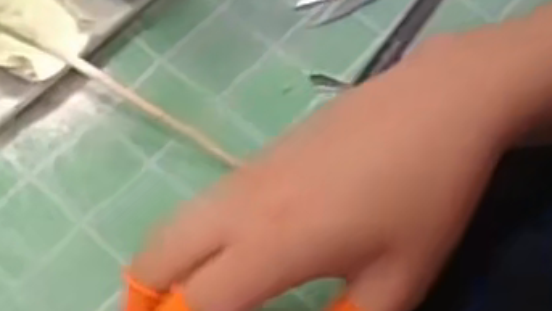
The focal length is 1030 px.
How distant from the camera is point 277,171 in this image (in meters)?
0.382

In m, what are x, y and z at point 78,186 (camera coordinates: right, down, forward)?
(-0.100, 0.015, 0.516)

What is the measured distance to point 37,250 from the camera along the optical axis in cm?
49.8

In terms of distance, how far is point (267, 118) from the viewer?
1.806 ft

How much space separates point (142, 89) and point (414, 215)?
0.212 m

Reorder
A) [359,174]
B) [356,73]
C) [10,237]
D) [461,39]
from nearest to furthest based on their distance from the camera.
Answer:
[359,174], [461,39], [10,237], [356,73]

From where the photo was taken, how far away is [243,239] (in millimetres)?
373

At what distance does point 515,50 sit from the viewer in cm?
40.2

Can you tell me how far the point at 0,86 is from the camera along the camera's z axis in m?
0.514

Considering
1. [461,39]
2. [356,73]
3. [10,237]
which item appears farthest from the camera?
[356,73]

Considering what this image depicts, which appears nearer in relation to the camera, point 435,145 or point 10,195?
point 435,145

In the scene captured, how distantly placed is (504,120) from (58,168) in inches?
9.20

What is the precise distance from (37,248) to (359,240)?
0.195 metres

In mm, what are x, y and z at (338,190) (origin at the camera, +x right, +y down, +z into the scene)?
(22, 13, 368)

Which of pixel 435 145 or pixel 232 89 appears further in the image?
pixel 232 89

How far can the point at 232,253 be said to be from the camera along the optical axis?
372 mm

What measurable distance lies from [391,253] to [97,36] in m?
0.223

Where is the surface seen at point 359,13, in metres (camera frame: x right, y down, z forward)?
(0.046, -0.078, 0.577)

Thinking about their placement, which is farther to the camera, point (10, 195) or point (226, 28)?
point (226, 28)

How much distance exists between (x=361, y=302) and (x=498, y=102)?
9.0cm

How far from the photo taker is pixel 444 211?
38.6cm

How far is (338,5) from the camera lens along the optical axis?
0.577 m

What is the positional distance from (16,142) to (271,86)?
13.7 centimetres
